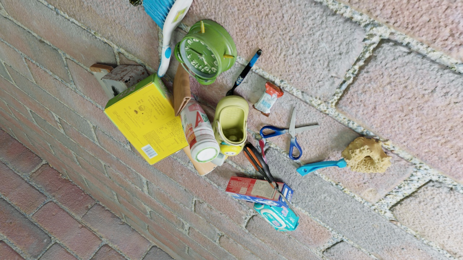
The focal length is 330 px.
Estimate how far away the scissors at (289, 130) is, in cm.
75.4
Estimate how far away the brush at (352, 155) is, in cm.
71.3
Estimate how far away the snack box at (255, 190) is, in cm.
96.1
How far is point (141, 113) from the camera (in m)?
0.862
